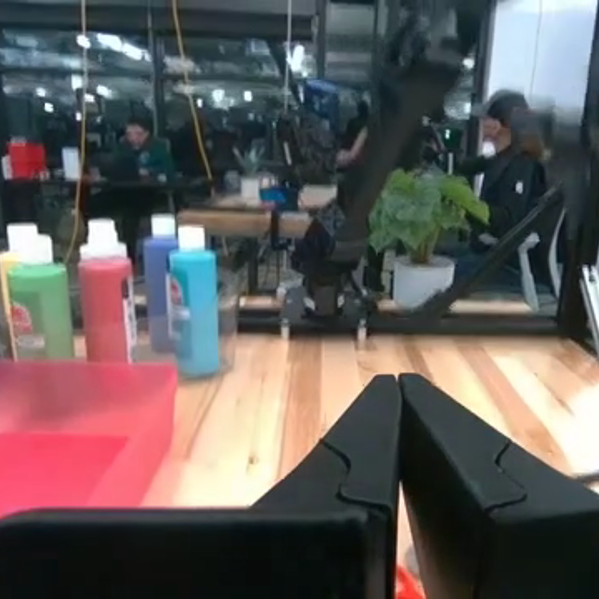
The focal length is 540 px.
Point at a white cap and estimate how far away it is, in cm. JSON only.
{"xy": [163, 223], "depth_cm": 66.5}
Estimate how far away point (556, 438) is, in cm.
51.6
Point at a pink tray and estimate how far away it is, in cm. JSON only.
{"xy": [24, 435], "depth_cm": 49.2}
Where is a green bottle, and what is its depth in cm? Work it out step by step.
Position in the image: (39, 288)
Endpoints: (34, 242), (43, 358)
Apparent span = sqrt((43 - 34)^2 + (358 - 242)^2) = 116 px
True span: about 11.1 cm
Depth = focal length * true span / apparent span = 540 * 11.1 / 116 = 51.7 cm
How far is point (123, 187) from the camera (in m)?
3.697
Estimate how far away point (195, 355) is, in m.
0.611
